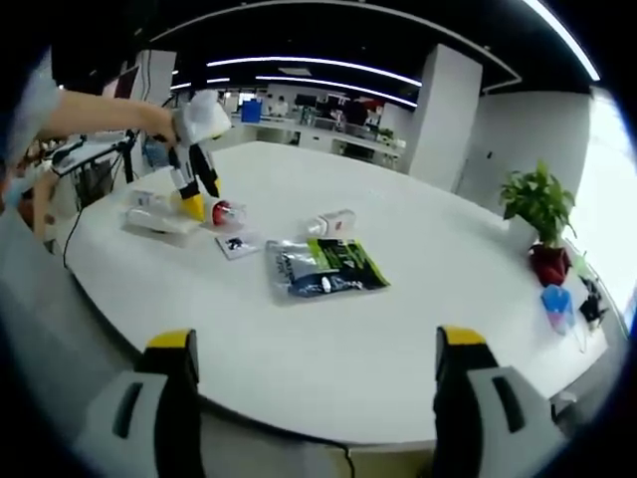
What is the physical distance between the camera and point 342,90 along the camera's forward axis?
4266mm

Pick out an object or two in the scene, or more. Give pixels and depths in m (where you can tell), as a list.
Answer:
- small white bottle [330, 225]: 0.353 m
- potted plant [542, 213]
- small sachet [236, 246]: 0.288 m

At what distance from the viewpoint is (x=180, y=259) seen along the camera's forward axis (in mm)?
244

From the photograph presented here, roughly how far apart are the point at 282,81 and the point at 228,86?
1462mm

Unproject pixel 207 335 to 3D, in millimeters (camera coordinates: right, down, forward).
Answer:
(-106, 95, 168)

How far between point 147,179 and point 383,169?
1.040 m

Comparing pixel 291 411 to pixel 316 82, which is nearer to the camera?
pixel 291 411

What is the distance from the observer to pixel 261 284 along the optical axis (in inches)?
9.52

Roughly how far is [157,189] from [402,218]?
2.071 feet

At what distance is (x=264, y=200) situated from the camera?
43.9cm

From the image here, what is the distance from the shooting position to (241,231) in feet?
1.065

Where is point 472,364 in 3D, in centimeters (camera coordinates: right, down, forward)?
(6.4, 5.3, 5.6)

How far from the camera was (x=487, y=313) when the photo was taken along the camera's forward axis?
0.814 feet

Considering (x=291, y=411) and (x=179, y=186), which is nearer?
(x=291, y=411)

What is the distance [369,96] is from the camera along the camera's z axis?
420.7 cm

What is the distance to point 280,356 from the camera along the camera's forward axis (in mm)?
169

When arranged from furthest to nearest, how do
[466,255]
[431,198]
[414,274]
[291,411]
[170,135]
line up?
[431,198]
[466,255]
[414,274]
[170,135]
[291,411]

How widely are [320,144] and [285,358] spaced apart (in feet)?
7.833
